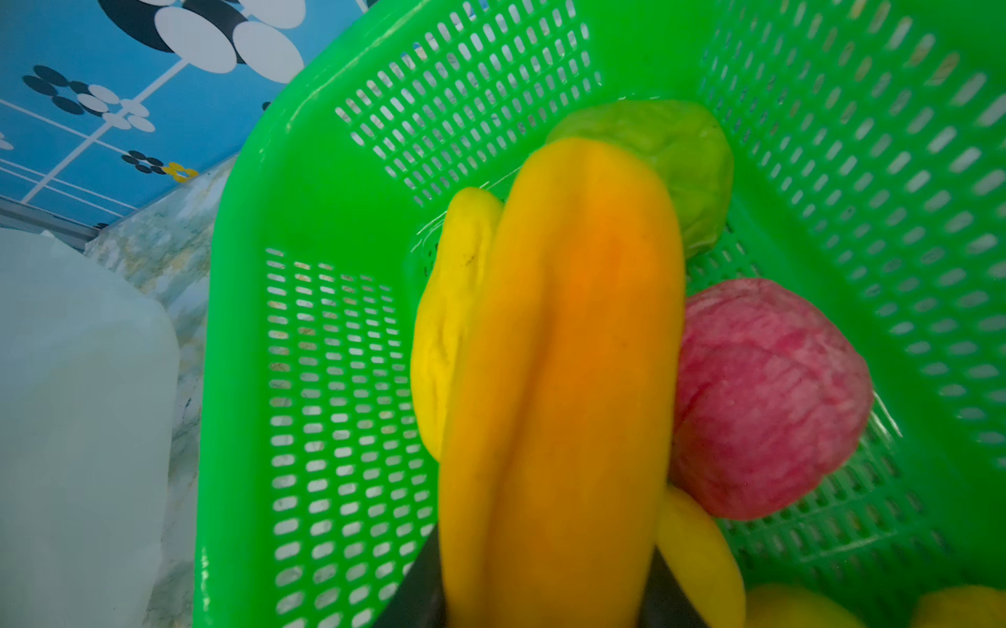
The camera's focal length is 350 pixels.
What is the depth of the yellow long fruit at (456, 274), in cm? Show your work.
Physical size: about 10.7 cm
Endpoints: (419, 428), (477, 189)
Apparent size = sqrt((477 - 419)^2 + (428 - 189)^2) = 246 px
Distance from the camera = focal length * physical size / apparent size = 350 * 10.7 / 246 = 15.2 cm
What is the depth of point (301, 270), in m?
0.180
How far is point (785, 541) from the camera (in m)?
0.133
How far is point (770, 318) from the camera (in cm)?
9.9
